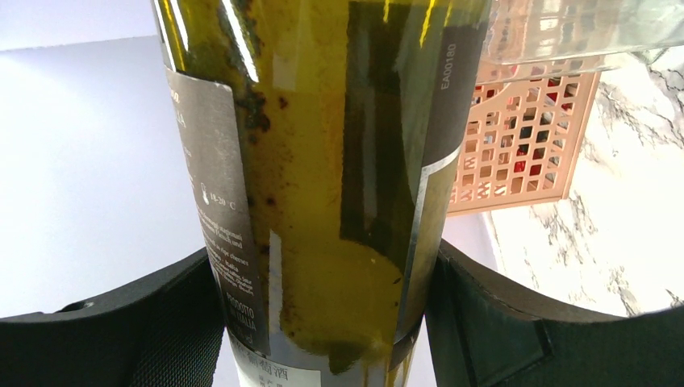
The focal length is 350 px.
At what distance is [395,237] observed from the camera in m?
0.078

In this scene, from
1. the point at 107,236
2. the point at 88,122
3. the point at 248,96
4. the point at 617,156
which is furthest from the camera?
the point at 88,122

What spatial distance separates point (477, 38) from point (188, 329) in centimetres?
10.1

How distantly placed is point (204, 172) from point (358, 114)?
3.5cm

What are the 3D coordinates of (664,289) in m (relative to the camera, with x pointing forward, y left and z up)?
(0.316, -0.292, -0.084)

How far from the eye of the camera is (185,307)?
0.094 m

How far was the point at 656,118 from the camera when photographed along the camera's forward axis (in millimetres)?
302

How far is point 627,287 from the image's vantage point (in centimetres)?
35.4

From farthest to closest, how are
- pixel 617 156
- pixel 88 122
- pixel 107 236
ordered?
pixel 88 122
pixel 107 236
pixel 617 156

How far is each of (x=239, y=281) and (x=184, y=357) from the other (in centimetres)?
3.0

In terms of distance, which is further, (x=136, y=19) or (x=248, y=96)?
(x=136, y=19)

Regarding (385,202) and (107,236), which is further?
(107,236)

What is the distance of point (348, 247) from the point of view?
76 mm

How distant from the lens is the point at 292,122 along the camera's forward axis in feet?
0.202

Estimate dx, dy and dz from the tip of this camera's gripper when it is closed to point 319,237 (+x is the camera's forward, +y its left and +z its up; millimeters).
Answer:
(-76, -2, 10)

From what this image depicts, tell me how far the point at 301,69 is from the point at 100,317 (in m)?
0.058

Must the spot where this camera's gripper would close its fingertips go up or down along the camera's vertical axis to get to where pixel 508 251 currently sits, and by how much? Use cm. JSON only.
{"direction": "down", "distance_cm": 7.1}

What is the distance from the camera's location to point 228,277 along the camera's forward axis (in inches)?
3.46

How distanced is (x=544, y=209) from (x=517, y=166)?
109 mm

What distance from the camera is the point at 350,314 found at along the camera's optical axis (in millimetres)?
86

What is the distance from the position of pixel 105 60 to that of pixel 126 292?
0.841m

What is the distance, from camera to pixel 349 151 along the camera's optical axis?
0.214 feet

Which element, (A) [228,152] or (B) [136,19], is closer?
(A) [228,152]

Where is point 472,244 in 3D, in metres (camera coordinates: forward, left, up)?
(0.647, -0.236, -0.087)

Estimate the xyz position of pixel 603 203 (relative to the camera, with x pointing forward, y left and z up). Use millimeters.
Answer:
(370, -277, -6)

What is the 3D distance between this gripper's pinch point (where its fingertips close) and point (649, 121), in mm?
332

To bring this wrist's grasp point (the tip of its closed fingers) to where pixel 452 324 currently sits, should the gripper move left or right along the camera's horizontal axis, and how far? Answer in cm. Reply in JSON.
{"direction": "right", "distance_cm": 3.8}
